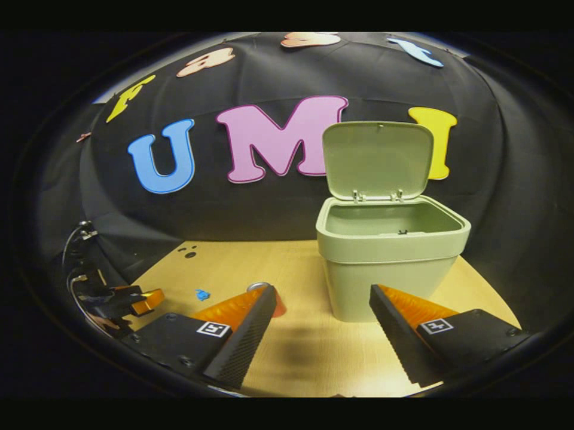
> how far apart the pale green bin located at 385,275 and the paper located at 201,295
496 mm
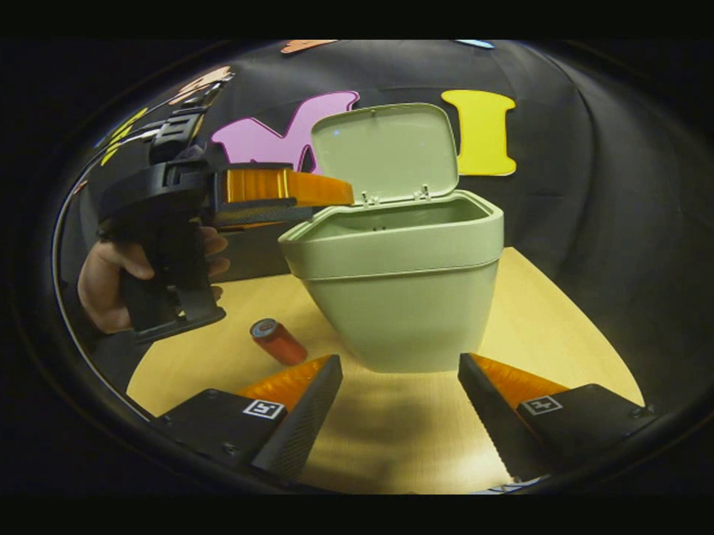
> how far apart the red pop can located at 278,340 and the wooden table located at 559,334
505 mm
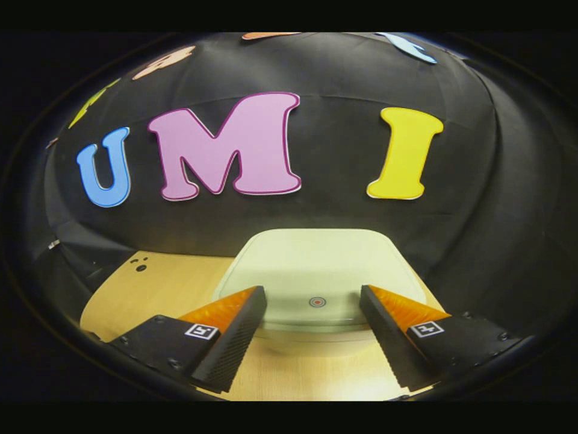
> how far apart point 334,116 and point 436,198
390 mm
